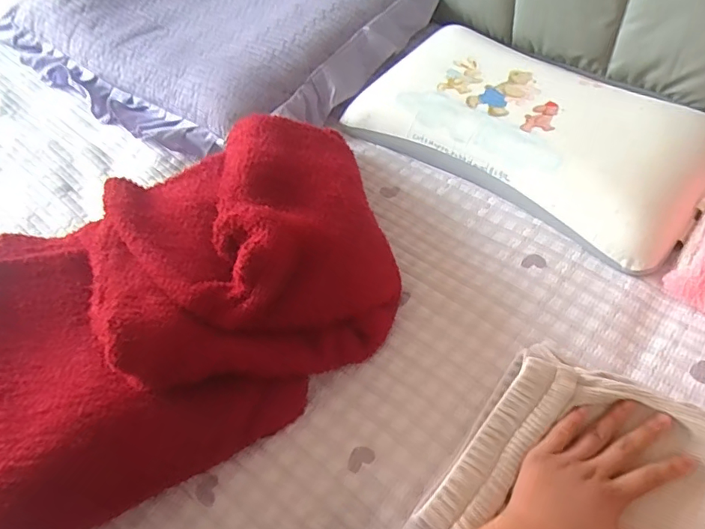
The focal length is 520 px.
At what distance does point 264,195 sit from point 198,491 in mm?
292

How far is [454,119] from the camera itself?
2.286 ft

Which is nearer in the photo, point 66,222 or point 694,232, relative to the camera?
point 694,232

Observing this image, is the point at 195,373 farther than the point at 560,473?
Yes

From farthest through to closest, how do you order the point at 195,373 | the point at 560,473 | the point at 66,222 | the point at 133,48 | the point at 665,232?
the point at 133,48 > the point at 66,222 > the point at 665,232 > the point at 195,373 > the point at 560,473

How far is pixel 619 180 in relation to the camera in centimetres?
57.1

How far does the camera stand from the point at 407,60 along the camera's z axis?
802 millimetres

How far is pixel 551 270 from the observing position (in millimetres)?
582

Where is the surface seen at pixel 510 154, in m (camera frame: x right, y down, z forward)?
(0.200, -0.138, 0.641)

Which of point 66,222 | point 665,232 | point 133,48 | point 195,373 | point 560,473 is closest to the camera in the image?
point 560,473

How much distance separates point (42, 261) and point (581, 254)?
592 millimetres

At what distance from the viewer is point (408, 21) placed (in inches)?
33.76

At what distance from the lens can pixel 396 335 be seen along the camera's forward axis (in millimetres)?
570

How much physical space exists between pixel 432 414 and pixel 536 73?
50.1 cm

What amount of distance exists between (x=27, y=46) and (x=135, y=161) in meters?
0.454

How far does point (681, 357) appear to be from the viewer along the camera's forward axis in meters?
0.501

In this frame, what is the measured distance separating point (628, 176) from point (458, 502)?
0.403 metres

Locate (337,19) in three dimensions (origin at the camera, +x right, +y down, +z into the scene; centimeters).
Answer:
(-2.2, -38.5, 81.9)

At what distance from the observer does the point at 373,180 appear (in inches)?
27.95

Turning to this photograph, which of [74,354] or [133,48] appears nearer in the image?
[74,354]

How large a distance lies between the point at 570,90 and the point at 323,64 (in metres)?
0.355

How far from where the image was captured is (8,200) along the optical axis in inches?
30.69

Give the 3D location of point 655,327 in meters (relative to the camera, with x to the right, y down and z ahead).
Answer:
(0.318, 0.066, 0.525)
